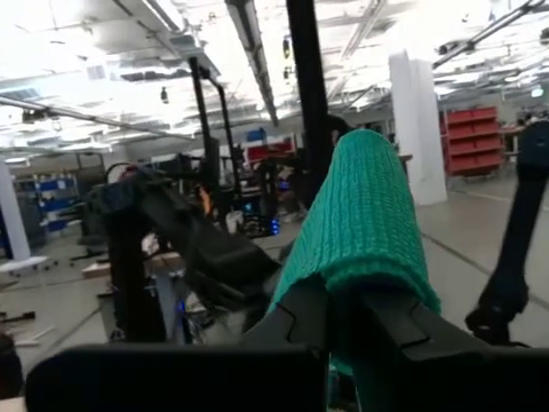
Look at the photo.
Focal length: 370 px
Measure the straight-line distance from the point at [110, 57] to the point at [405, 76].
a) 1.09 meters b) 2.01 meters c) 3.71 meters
c)
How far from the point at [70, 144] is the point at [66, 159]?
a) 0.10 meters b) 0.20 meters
b)
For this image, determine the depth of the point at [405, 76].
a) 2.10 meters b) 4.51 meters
b)
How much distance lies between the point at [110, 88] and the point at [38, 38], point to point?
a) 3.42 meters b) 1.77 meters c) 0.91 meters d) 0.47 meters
c)
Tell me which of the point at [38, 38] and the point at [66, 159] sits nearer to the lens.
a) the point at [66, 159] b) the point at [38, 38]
b)
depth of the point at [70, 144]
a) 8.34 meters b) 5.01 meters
b)
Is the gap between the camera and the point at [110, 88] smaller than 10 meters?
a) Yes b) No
a)
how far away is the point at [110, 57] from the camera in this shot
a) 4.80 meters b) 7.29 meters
a)
